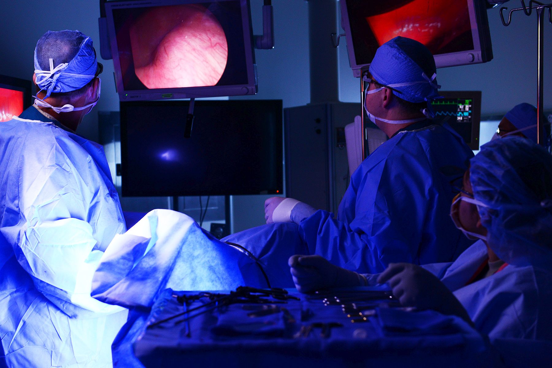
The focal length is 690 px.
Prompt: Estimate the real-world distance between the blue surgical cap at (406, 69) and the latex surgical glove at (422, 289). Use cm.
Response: 87.8 centimeters

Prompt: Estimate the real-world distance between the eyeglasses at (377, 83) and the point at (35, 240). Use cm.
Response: 115.3 centimeters

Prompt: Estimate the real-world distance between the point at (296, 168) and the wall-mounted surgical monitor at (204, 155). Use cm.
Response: 47.9 centimeters

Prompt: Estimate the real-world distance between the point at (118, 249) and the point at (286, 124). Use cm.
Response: 197.8 centimeters

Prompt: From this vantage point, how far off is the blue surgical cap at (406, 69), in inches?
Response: 84.0 inches

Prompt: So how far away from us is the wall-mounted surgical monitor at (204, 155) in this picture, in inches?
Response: 138.6 inches

